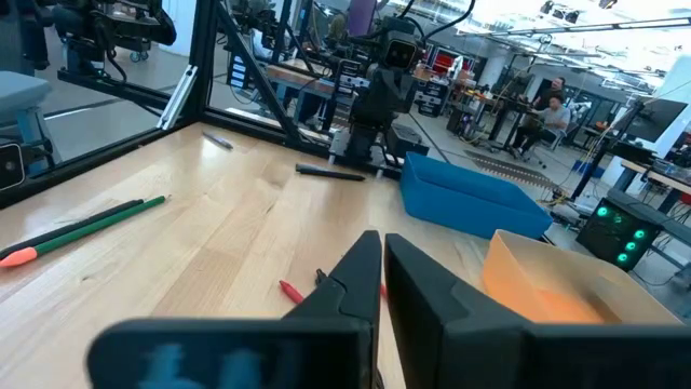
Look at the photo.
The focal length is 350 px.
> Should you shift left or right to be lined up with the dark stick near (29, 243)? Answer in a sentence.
With the gripper as reference, the dark stick near (29, 243) sits to the left.
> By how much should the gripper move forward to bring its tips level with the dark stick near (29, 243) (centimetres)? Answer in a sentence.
Ignoring sideways offset, the dark stick near (29, 243) is ahead of the fingertips along the gripper's pointing direction by 16.5 cm.
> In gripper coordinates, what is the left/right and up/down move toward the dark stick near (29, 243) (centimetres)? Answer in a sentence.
The alignment correction needed for the dark stick near (29, 243) in gripper coordinates is 28.0 cm to the left and 9.0 cm down.
